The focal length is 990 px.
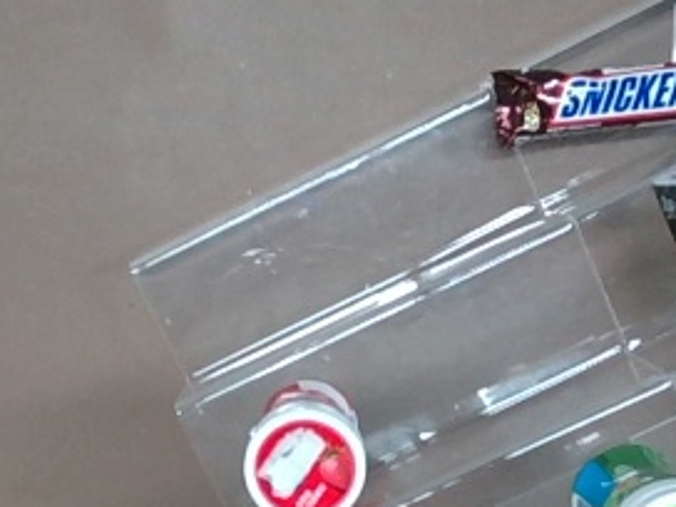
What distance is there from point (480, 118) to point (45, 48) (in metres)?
0.245

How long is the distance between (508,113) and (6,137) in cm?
27.9

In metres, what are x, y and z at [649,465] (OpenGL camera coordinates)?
(0.123, -0.083, -0.381)

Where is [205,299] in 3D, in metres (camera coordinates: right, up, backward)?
(-0.077, -0.027, -0.570)

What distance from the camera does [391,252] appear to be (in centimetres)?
56.8

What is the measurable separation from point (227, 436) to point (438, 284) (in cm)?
14.8

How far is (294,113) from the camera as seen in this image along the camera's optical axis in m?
0.566

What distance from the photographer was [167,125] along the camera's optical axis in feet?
1.861

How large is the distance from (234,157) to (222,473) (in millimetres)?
180

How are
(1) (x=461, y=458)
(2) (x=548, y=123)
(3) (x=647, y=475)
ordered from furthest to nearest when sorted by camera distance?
(1) (x=461, y=458)
(2) (x=548, y=123)
(3) (x=647, y=475)

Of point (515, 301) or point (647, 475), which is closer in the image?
point (647, 475)

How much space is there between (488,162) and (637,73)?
90 millimetres

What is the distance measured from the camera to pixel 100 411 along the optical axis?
577mm

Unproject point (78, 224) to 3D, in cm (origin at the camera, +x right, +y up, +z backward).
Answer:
(-14.9, 1.6, -57.0)

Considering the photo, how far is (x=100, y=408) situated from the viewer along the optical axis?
57.6 centimetres

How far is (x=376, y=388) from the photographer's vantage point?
572mm

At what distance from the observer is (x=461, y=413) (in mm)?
574

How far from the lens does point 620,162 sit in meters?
0.565

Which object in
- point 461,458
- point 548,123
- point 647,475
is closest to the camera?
point 647,475

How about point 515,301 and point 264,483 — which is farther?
point 515,301

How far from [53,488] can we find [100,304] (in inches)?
4.57

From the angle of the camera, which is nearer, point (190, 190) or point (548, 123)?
point (548, 123)

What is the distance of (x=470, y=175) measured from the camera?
0.565 meters
